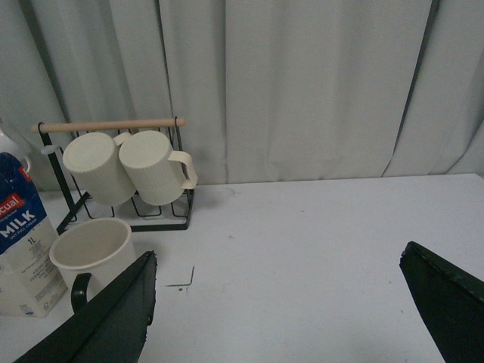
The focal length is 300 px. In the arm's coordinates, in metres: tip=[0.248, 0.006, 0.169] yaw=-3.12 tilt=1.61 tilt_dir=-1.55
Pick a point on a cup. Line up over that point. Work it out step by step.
Cup: at (91, 249)
Where the gripper would land: below the picture
Error right in the picture ≈ -0.225 m
Error up in the picture ≈ 0.246 m
Picture right, in the arm's axes = (cos(yaw), sin(yaw)) = (cos(-3.12), sin(-3.12)) = (-1.000, -0.022)
Picture up, in the arm's axes = (-sin(yaw), cos(yaw)) = (0.022, -1.000)
Move = error right × picture right + error up × picture up = -0.225 × (-1.000, -0.022) + 0.246 × (0.022, -1.000) = (0.230, -0.241) m
New position = tip + move = (0.248, 0.006) + (0.230, -0.241) = (0.478, -0.235) m
Length of the move = √(0.230² + (-0.241)²) = 0.333 m
Lined up to begin with (within 0.02 m)? 0.333 ≥ 0.02, so no
